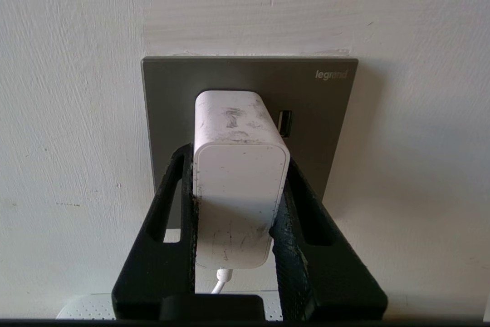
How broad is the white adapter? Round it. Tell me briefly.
Best guess: 3 cm.
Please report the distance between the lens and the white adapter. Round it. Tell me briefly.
Roughly 9 cm.
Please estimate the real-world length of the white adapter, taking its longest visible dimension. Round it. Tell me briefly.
It measures roughly 7 cm.
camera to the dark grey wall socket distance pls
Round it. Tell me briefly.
Somewhere near 12 cm.
